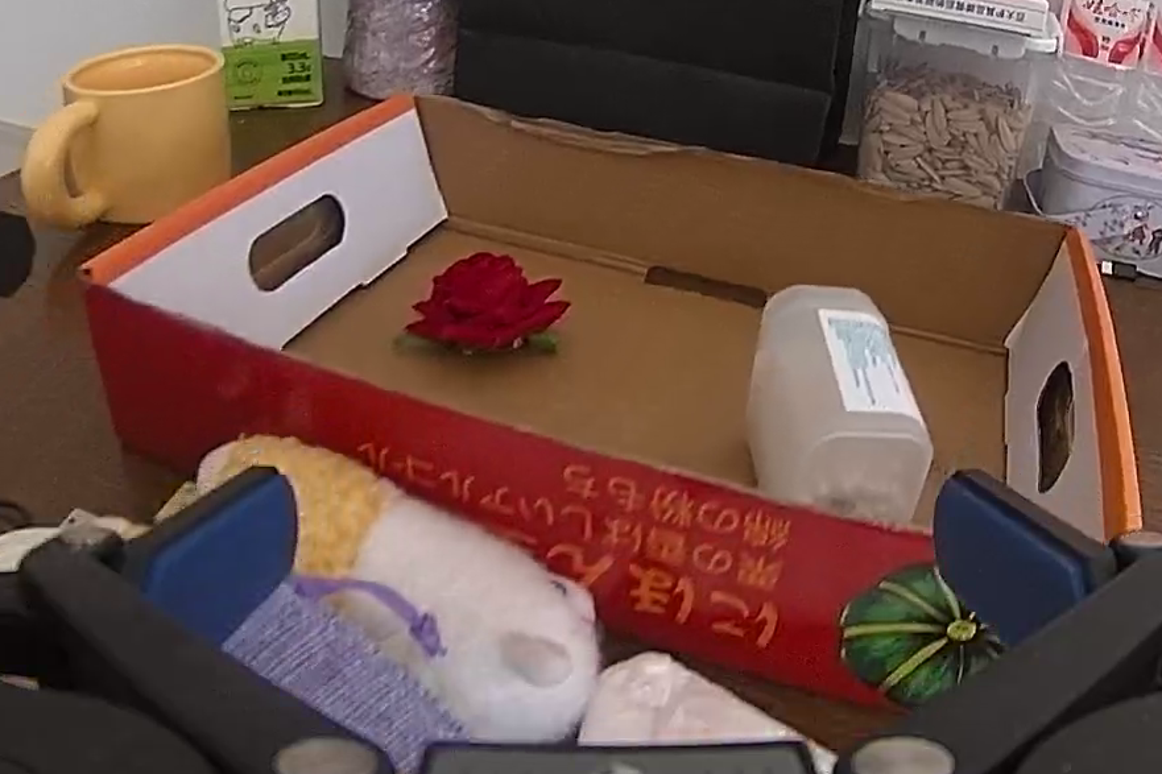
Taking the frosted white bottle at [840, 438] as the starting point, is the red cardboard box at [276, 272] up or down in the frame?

up

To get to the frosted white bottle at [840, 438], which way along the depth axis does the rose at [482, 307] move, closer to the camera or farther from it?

closer

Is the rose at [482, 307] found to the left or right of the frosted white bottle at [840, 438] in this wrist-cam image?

left

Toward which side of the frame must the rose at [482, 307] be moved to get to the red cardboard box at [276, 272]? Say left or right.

left

